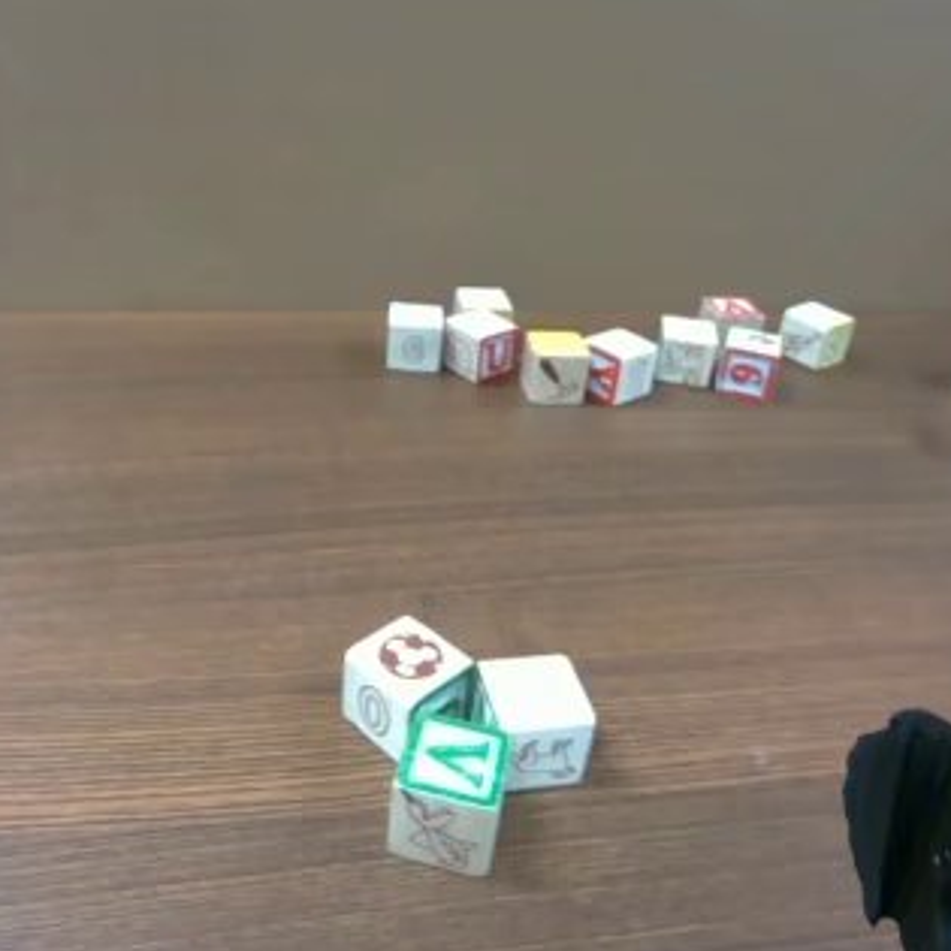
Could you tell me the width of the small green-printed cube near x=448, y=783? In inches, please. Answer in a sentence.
For the small green-printed cube near x=448, y=783, the width is 1.2 inches.
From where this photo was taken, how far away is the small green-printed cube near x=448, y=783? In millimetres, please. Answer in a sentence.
The range from the camera to the small green-printed cube near x=448, y=783 is 274 millimetres.
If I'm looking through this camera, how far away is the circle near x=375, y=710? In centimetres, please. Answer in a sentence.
The circle near x=375, y=710 has a depth from the camera of 31.5 centimetres.
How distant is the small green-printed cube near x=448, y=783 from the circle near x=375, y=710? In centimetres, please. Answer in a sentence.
The estimated distance from the small green-printed cube near x=448, y=783 to the circle near x=375, y=710 is 4.7 centimetres.
